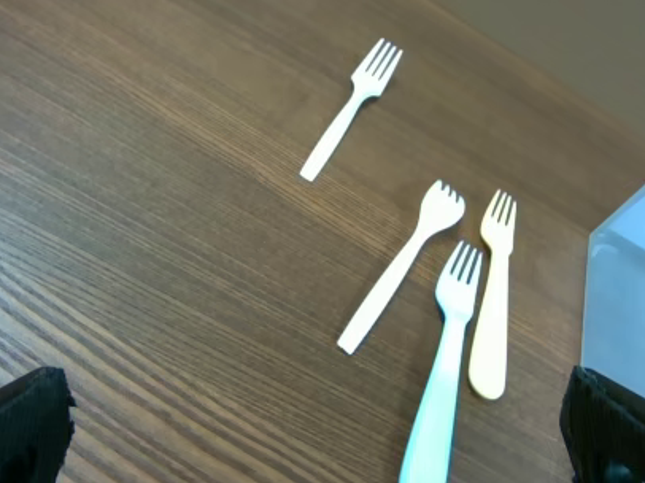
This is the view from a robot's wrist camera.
If someone denied that the white fork seen at (372, 75) is farther from the camera than the light-blue plastic fork seen at (429, 448), would they be wrong or right?
[A] wrong
[B] right
=> A
Held up as a printed transparency and seen from its reverse side, which side of the white handle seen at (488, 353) would the white fork seen at (372, 75) be on, right or left?
[A] right
[B] left
=> A
Moving straight at a fixed speed, which of the white fork seen at (372, 75) or the white handle would take the camera fewer seconds to touch?
[A] the white handle
[B] the white fork
=> A
After trading the spots of the white fork seen at (372, 75) and the white handle, which way would the white fork seen at (372, 75) have moved in the picture, right or left?
[A] left
[B] right
=> B
